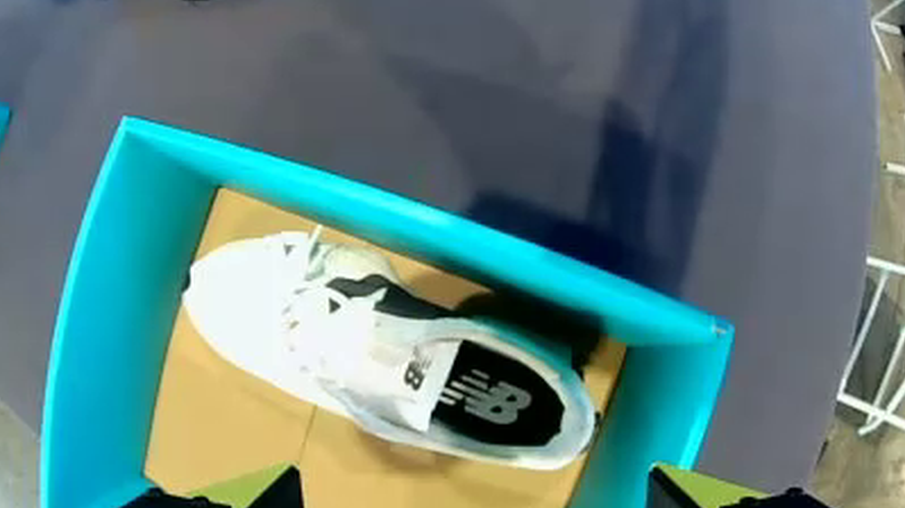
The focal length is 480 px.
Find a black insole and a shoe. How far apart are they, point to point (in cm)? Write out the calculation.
Black insole: at (497, 402), depth ≈ 30.5 cm
Shoe: at (311, 314), depth ≈ 27.1 cm
Difference in the image plane ≈ 12.5 cm
Depth difference = 30.5 - 27.1 = 3.4 cm
Distance = √(difference in the image plane² + depth difference²) = √(12.5² + 3.4²) = 13.0 cm
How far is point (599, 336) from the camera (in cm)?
35.4
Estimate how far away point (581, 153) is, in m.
0.368
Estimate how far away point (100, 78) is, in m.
0.367
